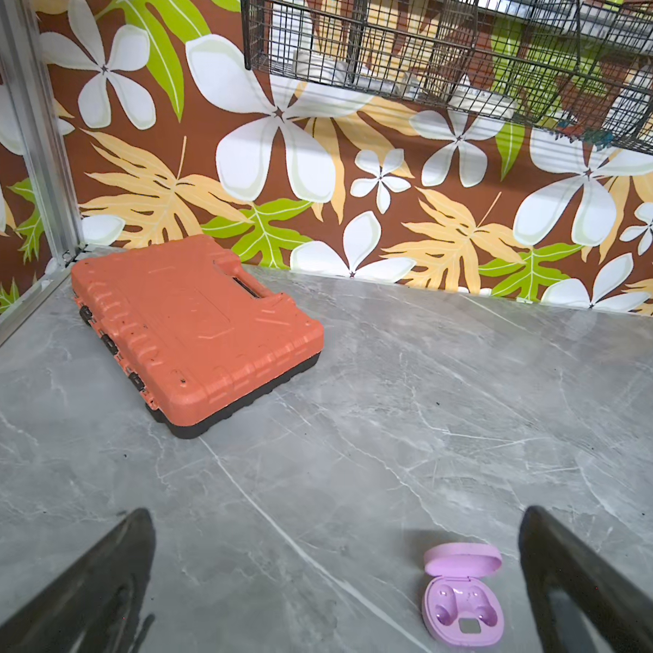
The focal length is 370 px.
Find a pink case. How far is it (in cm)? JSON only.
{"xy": [459, 597], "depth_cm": 27.0}
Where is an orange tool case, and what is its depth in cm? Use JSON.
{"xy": [208, 338], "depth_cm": 38.2}
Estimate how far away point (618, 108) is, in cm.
51.6
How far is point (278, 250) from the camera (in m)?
0.65
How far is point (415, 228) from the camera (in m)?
0.64
